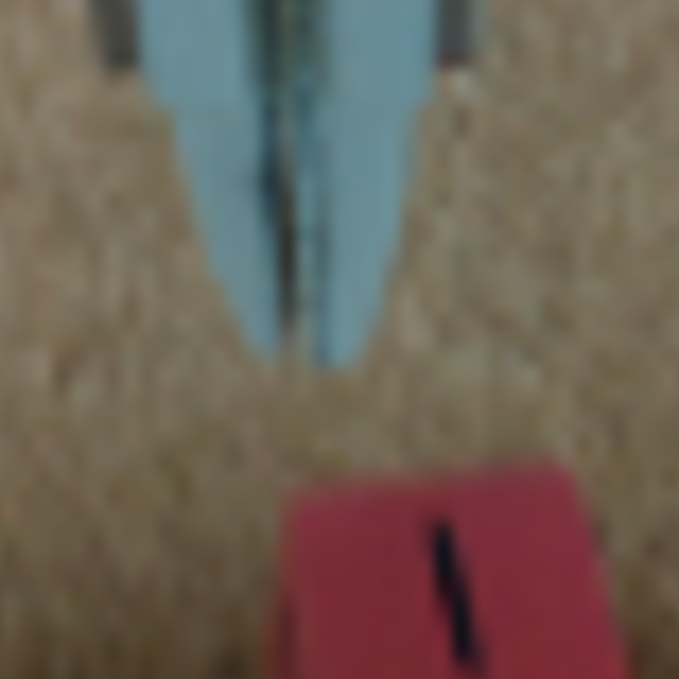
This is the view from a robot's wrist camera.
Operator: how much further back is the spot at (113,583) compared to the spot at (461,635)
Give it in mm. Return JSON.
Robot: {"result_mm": 35}
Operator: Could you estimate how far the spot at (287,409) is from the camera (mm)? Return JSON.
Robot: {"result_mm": 260}
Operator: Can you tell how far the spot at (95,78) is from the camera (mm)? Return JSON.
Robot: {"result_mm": 293}
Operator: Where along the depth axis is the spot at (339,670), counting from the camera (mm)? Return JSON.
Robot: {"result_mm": 198}
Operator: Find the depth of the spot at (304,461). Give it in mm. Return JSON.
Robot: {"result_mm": 255}
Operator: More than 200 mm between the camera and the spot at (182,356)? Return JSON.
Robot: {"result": true}
